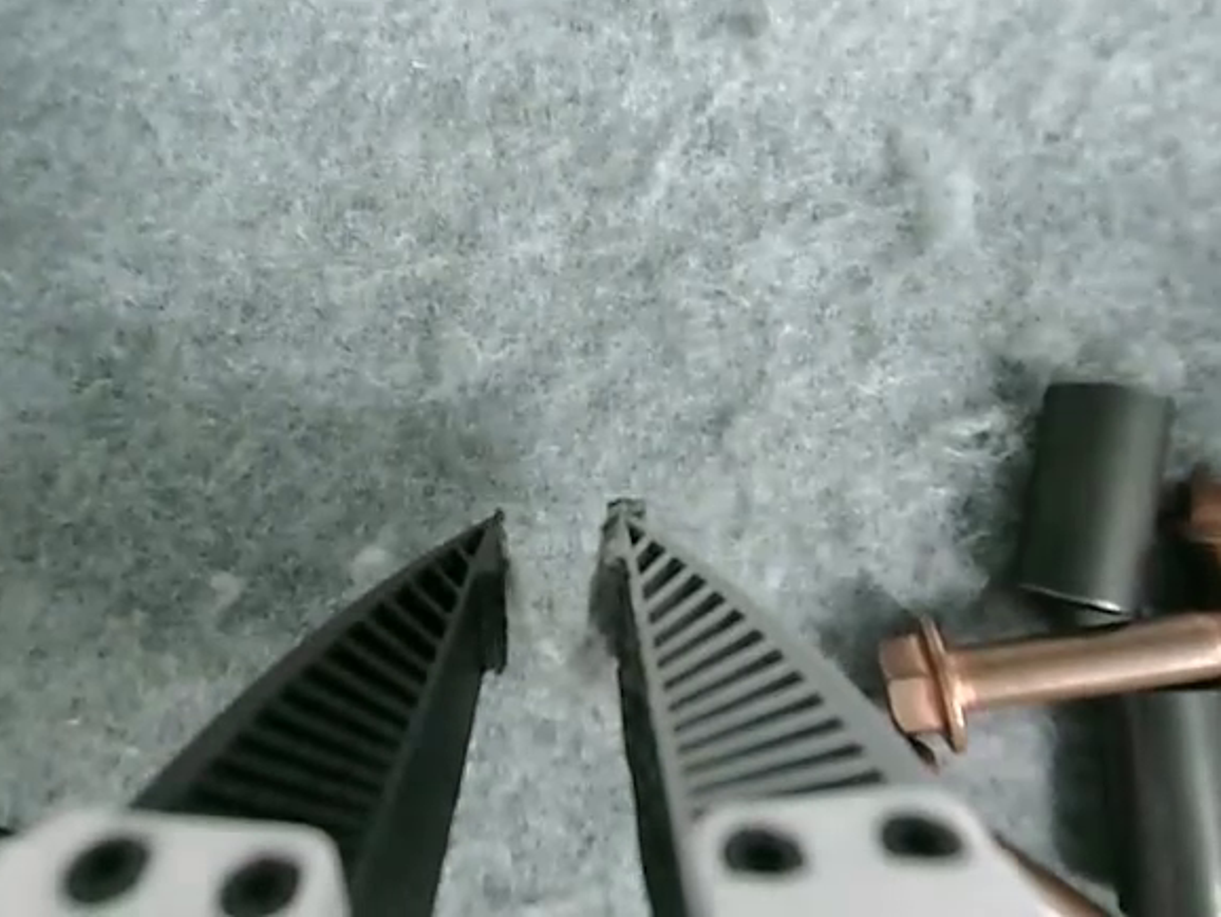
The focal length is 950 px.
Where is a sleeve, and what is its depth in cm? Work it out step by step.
Pixel: (1095, 497)
Endpoints: (1075, 607), (1111, 384)
Size in the image = √((1111 − 1075)² + (607 − 384)²) = 226 px
Actual size ≈ 3.3 cm
Depth = focal length × actual size / size in the image = 950 × 3.3 / 226 = 13.9 cm
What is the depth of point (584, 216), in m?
0.162
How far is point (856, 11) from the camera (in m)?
0.166
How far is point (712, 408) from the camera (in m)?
0.156
